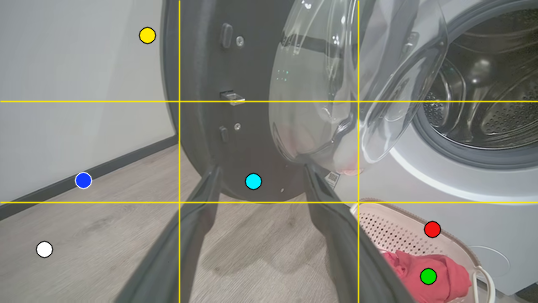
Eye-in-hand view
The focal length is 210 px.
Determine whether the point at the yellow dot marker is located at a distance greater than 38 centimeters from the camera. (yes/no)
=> Yes
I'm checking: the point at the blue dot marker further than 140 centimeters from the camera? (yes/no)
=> No
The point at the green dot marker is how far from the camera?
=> It's about 39.2 centimeters away.
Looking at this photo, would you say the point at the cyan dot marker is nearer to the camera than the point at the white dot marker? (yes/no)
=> Yes
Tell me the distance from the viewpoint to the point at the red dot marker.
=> Somewhere near 52.4 centimeters.
